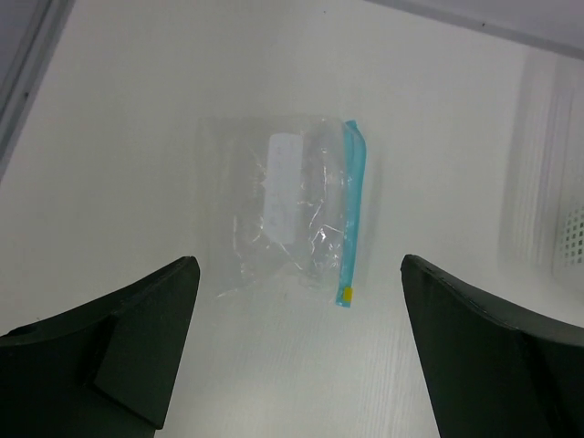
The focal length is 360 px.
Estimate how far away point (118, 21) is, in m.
0.462
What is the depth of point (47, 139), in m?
0.424
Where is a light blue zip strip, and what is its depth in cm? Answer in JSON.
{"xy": [356, 150], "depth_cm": 45.5}
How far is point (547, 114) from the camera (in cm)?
49.2
